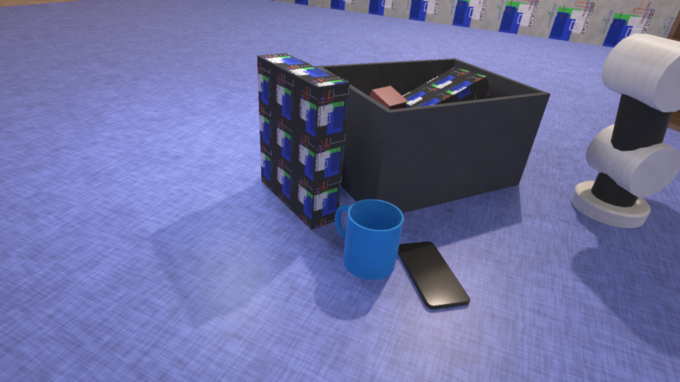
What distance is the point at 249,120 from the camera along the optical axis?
3.839ft

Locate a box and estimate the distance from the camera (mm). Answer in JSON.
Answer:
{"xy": [302, 135], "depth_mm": 680}

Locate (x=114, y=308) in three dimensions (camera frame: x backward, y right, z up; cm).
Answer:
(-55.9, -31.2, -16.3)

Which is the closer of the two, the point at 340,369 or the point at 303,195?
the point at 340,369

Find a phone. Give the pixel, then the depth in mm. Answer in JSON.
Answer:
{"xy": [432, 276], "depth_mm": 649}

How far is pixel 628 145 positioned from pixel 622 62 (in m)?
0.16

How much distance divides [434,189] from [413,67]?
13.96 inches

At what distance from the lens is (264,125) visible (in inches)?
31.23

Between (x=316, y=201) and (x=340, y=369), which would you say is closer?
(x=340, y=369)

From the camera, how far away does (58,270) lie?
2.015 ft

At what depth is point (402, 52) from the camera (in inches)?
82.83

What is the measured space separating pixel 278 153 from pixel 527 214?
0.53 metres

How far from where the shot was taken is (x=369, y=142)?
0.74 m

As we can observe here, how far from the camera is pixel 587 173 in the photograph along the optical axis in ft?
3.39

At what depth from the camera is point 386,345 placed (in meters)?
0.54

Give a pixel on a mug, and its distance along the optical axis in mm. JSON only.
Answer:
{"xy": [370, 245], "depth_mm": 607}

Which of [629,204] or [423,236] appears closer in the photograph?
[423,236]

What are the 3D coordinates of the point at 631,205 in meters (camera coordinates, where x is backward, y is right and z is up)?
(-0.829, 0.598, -0.029)

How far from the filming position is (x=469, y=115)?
762 mm

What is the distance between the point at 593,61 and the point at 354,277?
2.29m
